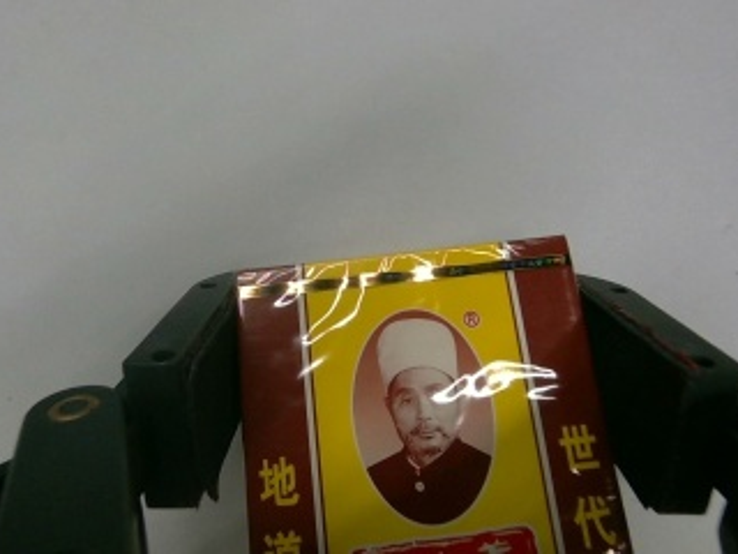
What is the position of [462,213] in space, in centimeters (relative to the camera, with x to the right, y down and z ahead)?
(2.2, -1.5, 11.7)

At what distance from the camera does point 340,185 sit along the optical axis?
0.388 ft

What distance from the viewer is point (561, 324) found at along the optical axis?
0.07 m

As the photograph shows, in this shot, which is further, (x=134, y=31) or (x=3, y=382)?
(x=134, y=31)

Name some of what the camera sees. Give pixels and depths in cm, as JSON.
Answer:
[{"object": "flat glossy packet", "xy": [427, 405], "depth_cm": 7.2}]

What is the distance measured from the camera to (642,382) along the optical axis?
0.07 m

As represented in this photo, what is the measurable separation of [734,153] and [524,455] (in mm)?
102

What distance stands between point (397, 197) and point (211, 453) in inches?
2.78

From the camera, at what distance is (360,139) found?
4.79 inches

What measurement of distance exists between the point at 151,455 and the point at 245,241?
0.190 ft

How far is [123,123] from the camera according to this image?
0.12 m

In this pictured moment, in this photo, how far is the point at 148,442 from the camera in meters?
0.07

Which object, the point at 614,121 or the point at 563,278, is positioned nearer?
the point at 563,278

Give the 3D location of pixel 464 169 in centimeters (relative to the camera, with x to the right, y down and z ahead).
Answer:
(2.3, -2.6, 12.0)

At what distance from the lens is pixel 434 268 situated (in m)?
0.08

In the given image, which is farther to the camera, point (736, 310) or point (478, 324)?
point (736, 310)

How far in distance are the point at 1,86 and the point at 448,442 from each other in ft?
0.45

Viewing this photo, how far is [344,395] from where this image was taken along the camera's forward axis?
0.07 m
